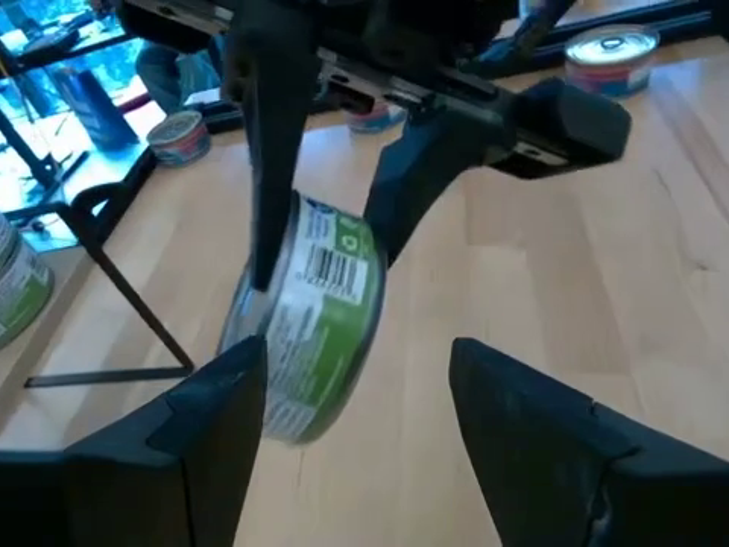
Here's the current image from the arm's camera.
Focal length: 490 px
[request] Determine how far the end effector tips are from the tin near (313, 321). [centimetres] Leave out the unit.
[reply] 4.1
